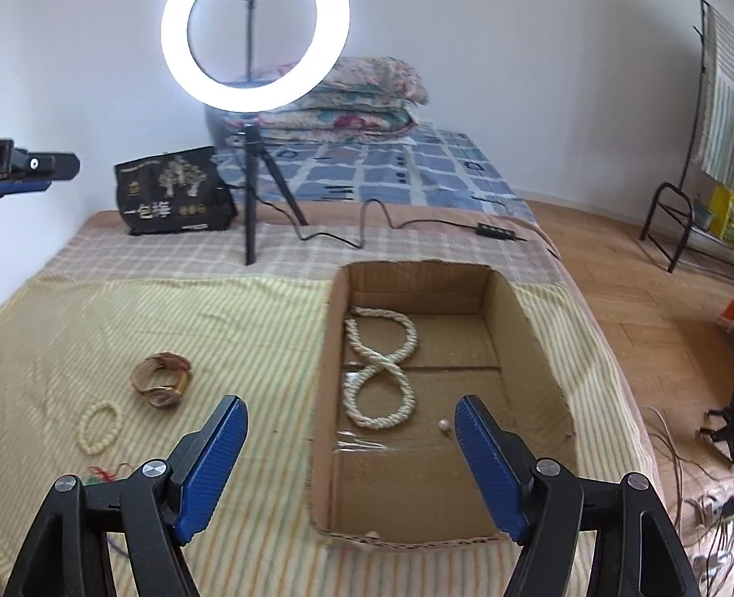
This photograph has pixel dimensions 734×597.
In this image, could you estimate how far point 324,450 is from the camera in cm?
21.0

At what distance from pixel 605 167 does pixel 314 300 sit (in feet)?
6.056

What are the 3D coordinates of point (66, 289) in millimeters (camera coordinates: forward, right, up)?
(392, -487, 21)

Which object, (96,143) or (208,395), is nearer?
(208,395)

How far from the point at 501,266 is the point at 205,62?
1206 mm

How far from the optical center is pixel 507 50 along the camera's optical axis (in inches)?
45.59

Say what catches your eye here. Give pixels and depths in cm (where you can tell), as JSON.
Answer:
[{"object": "cream bead bracelet", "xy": [99, 427]}, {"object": "open cardboard box", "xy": [528, 329], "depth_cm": 26.9}, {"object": "small loose bead", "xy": [444, 427], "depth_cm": 25.8}, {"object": "black printed bag", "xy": [173, 193], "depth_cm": 50.2}, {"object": "black tripod", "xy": [250, 201], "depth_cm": 44.8}, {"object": "white pearl necklace", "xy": [378, 369]}]

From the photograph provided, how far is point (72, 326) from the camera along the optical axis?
0.334 m

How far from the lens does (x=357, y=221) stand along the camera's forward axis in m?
0.555

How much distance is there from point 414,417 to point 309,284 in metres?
0.215

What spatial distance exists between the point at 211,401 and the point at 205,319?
118 mm

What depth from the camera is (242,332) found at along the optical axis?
1.132 feet

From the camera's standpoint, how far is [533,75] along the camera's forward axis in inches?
47.58

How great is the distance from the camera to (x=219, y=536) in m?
0.181

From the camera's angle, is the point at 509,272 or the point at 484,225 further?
the point at 484,225

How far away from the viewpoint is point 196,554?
6.57 inches

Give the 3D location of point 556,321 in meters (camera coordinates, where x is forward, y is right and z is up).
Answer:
(0.360, 0.227, -0.026)

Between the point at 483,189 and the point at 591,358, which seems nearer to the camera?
the point at 591,358
